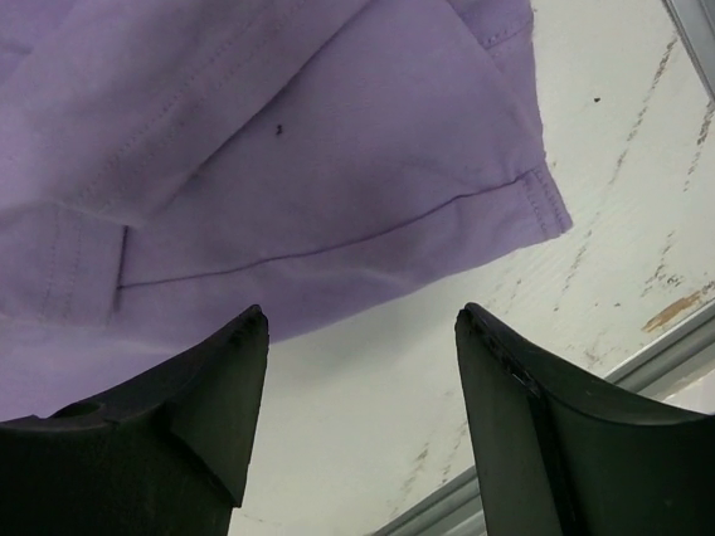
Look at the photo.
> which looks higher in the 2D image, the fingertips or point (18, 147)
Point (18, 147).
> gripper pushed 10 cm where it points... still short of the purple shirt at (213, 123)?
Nope.
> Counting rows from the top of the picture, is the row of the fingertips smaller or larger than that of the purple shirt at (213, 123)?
Larger.
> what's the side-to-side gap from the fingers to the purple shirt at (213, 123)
4.4 cm left.
